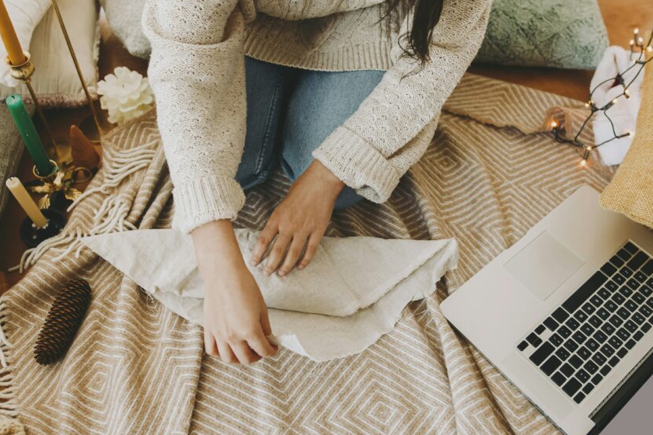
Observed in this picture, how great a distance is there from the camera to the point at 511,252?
0.87m

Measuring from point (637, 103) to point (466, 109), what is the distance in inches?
12.9

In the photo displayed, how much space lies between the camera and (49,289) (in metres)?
0.82

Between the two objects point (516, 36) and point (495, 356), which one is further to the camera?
point (516, 36)

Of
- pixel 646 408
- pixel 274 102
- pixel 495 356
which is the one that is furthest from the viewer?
pixel 274 102

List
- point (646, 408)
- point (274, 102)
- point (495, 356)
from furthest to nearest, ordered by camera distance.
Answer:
point (274, 102) > point (495, 356) > point (646, 408)

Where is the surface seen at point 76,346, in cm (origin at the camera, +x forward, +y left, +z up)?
(77, 39, -20)

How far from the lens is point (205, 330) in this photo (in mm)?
677

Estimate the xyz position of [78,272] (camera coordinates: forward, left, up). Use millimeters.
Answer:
(843, 424, -93)

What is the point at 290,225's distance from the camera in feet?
2.56

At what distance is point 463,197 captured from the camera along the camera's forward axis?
3.27 feet

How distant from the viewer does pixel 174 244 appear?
2.68 feet

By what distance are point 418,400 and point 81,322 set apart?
21.5 inches

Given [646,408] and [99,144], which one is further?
[99,144]

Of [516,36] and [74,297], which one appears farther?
[516,36]

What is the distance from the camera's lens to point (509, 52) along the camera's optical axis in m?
1.19

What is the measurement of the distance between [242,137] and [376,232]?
31 cm

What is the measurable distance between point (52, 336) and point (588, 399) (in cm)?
79

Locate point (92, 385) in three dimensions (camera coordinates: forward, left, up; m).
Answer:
(0.75, 0.35, -0.25)

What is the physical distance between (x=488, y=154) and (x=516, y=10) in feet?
1.20

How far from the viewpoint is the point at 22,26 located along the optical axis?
0.89 metres

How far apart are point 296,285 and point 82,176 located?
0.52 metres

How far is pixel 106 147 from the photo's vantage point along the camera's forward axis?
3.13 ft
